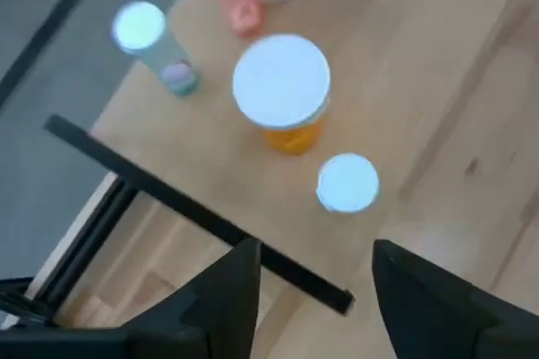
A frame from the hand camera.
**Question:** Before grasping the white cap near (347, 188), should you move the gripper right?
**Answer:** Yep

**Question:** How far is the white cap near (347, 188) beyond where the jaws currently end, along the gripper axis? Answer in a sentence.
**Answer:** The along-axis distance from the fingertips to the white cap near (347, 188) works out to 51 mm.

